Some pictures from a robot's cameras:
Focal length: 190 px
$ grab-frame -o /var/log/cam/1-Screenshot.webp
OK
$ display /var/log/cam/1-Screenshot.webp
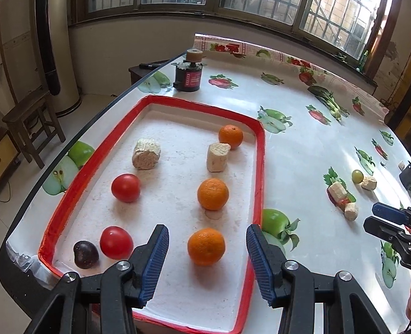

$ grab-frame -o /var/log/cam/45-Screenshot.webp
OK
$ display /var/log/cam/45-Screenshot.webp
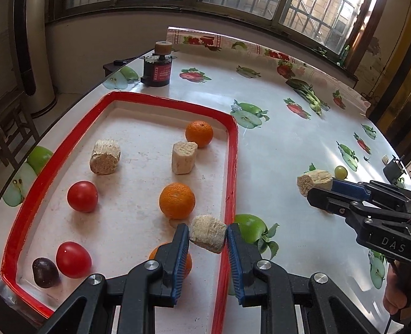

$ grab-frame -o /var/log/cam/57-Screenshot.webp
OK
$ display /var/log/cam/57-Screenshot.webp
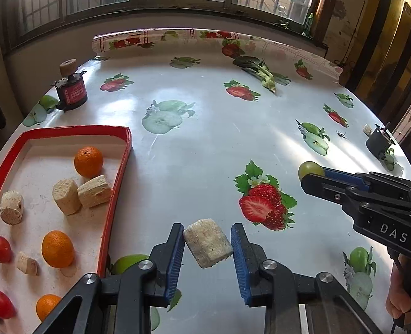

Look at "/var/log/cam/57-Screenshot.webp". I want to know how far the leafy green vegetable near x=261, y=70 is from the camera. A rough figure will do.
The image puts the leafy green vegetable near x=261, y=70 at a depth of 0.43 meters.
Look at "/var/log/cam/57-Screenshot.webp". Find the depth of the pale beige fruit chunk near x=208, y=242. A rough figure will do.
Relative to the camera, the pale beige fruit chunk near x=208, y=242 sits at a depth of 0.10 meters.
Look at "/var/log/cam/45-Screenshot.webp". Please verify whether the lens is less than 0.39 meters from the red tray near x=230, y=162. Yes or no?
yes
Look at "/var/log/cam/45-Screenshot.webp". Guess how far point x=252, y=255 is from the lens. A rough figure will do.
Point x=252, y=255 has a depth from the camera of 0.08 meters.
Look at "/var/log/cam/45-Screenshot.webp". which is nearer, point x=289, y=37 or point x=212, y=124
In the depth comparison of point x=289, y=37 and point x=212, y=124, the closer one is point x=212, y=124.
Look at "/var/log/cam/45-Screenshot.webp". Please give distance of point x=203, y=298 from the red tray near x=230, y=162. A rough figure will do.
A string stretched from point x=203, y=298 to the red tray near x=230, y=162 would measure 0.16 meters.
